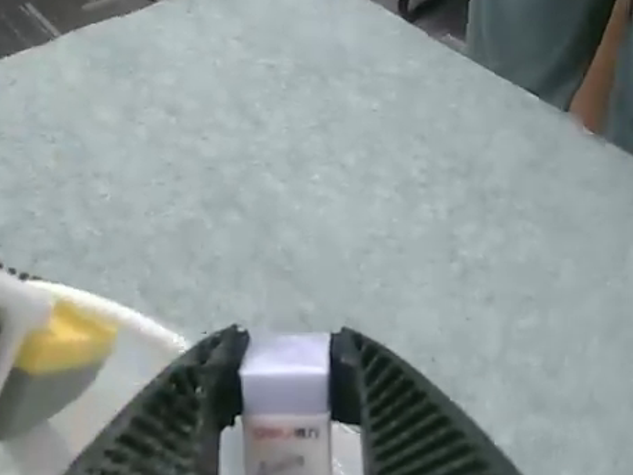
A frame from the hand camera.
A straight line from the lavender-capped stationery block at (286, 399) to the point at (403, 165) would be 392 millimeters long.
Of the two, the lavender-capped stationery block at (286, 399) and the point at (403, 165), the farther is the point at (403, 165).
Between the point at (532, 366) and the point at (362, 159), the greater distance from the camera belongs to the point at (362, 159).
